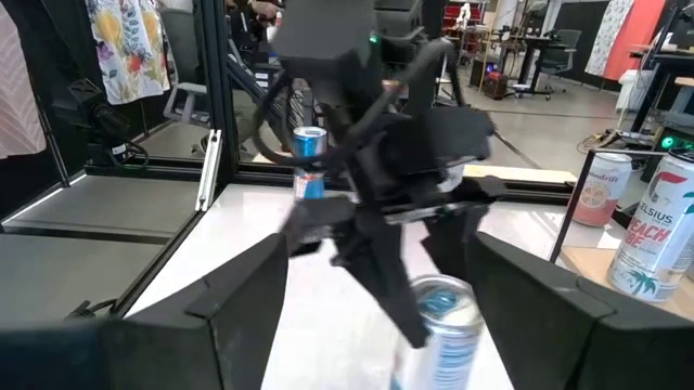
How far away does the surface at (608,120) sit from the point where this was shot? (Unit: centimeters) I'd estimate 444.5 cm.
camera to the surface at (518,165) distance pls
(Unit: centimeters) Estimated at 304.4 cm.
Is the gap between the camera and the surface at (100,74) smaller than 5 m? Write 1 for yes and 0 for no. 1
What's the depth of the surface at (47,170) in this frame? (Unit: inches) 87.3 in from the camera.
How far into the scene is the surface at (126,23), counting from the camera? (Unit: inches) Depth: 111.7 in.
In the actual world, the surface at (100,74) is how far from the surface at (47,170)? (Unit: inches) It comes to 32.9 in.
